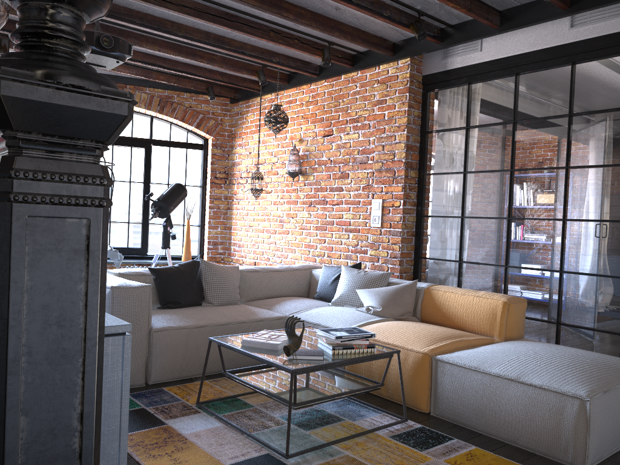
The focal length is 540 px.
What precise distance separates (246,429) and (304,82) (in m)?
4.00

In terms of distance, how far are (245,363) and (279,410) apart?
0.87m

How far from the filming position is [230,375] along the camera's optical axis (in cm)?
298

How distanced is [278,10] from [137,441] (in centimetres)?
304

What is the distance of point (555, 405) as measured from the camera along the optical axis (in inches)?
101

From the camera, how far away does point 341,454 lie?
98.9 inches

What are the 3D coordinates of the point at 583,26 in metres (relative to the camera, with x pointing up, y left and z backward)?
(1.46, -1.91, -3.75)

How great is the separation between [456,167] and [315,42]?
1702 millimetres

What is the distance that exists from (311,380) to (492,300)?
1.46m

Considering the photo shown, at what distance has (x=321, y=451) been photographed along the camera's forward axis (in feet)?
8.29

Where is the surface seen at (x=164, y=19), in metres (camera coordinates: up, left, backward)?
(1.81, 1.21, -4.48)

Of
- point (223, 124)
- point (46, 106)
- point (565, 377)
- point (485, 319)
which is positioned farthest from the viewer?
point (223, 124)

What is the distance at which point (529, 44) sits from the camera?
4.05 metres

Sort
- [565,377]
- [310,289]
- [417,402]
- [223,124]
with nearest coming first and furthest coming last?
[565,377] < [417,402] < [310,289] < [223,124]

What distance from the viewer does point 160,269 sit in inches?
160

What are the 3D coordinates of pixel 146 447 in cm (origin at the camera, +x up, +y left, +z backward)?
(-98, 76, -249)

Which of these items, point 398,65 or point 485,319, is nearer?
point 485,319

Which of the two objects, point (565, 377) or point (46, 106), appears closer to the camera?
point (46, 106)

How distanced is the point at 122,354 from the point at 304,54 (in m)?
4.56

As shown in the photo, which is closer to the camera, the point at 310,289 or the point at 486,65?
the point at 486,65

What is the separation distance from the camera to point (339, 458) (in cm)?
247

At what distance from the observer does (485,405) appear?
2820 millimetres

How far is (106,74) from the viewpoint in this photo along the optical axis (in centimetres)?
634
